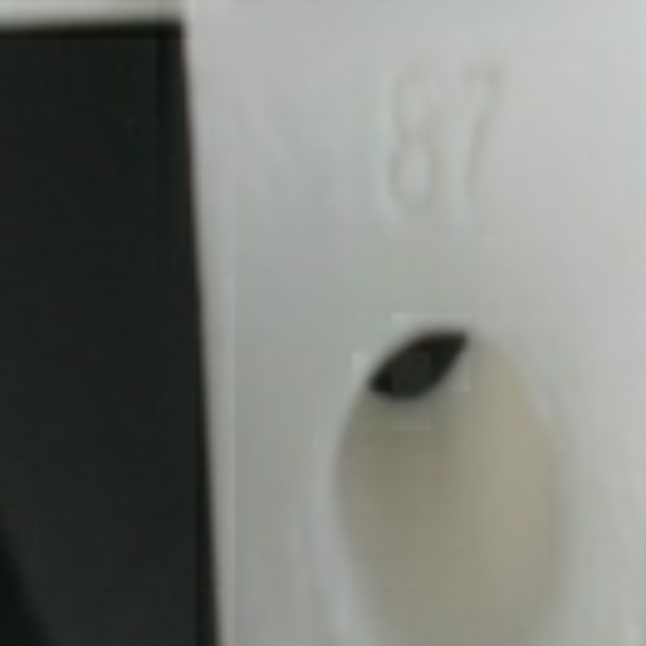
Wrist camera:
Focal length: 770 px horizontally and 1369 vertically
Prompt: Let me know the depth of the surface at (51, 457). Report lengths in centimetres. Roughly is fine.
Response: about 15 centimetres

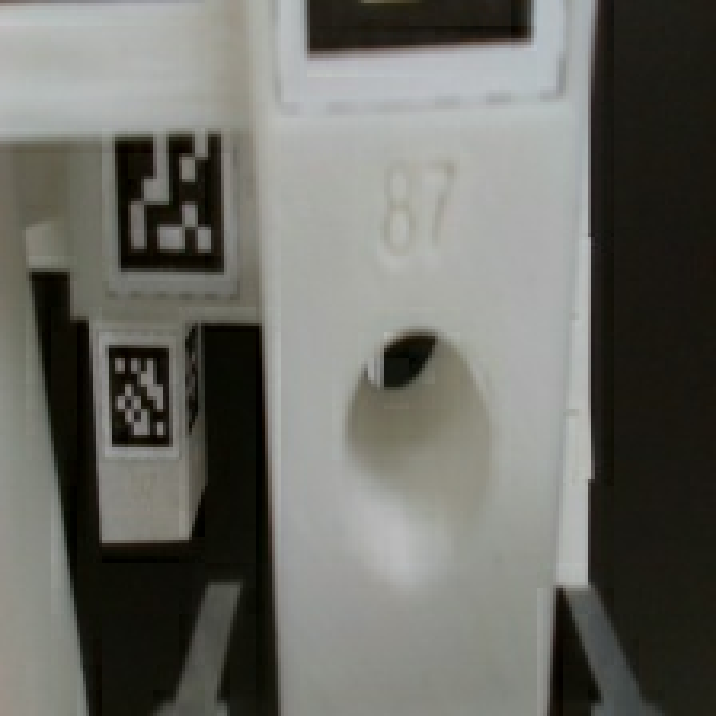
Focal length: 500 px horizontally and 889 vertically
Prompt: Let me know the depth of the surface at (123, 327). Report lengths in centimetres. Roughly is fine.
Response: about 17 centimetres

